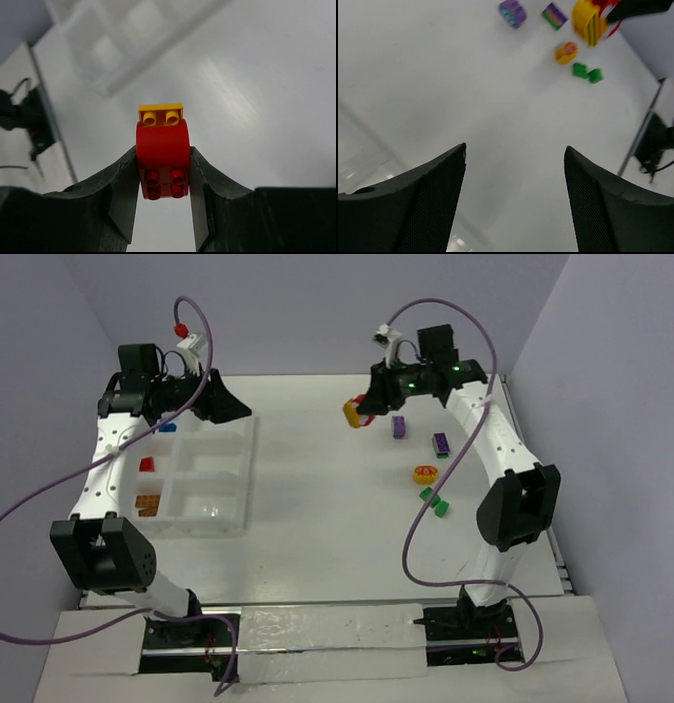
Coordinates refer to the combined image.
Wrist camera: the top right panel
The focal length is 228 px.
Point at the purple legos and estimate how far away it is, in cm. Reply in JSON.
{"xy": [512, 12], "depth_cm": 51.8}
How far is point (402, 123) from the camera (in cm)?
38.3
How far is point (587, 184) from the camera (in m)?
0.096
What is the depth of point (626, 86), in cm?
70.8
